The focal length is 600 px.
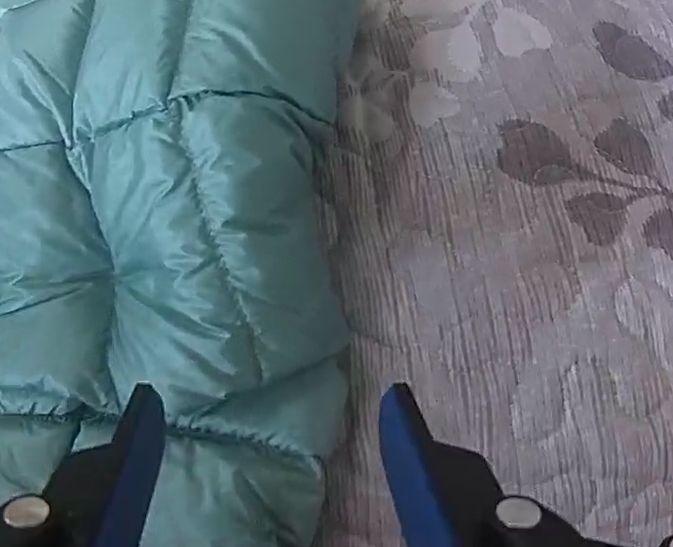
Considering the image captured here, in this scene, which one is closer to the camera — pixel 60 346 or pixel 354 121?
pixel 60 346

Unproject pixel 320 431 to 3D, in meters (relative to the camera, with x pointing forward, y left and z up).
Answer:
(0.154, 0.004, -0.041)

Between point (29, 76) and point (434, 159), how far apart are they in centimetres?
14.2

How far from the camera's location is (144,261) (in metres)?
0.165

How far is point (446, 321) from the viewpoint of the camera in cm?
17.4

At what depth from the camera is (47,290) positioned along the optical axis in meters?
0.176

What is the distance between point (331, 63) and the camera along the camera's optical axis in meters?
0.162

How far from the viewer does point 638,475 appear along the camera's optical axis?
14.8 centimetres

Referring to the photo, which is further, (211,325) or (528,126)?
(528,126)

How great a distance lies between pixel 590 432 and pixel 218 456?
0.104 metres

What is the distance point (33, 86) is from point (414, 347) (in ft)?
0.503

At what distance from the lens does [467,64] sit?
197 mm

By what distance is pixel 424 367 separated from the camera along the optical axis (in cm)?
17.0

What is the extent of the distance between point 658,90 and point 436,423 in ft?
0.444

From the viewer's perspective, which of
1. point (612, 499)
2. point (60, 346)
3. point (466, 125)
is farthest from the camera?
point (466, 125)

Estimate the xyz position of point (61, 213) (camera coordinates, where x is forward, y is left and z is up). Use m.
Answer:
(0.179, 0.089, 0.019)

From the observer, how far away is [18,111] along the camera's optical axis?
0.594ft

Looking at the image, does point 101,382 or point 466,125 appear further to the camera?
point 466,125

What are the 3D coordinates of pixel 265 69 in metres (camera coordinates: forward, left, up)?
(0.150, 0.018, 0.054)

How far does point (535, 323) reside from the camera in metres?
0.168

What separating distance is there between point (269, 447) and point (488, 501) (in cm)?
8.0

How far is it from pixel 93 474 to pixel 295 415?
2.90 inches

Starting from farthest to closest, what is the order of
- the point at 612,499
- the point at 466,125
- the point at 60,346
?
the point at 466,125
the point at 60,346
the point at 612,499
